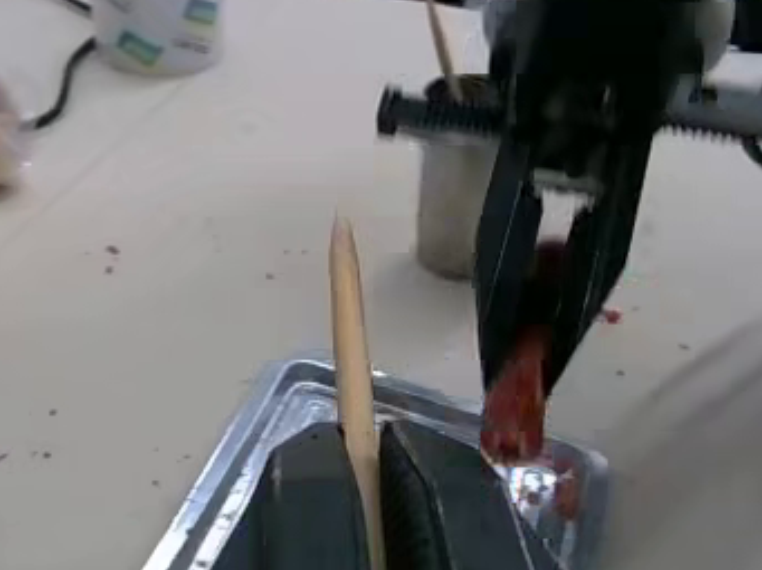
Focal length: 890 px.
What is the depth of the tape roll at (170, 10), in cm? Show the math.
Real span ≈ 8.6 cm
Opposite edges: (94, 10), (220, 10)
Apparent span = 220 - 94 = 126 px
Distance from the camera = focal length · real span / apparent span = 890 · 8.6 / 126 = 60.7 cm
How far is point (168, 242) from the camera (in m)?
0.452
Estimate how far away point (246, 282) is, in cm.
42.7
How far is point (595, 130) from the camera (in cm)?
22.8
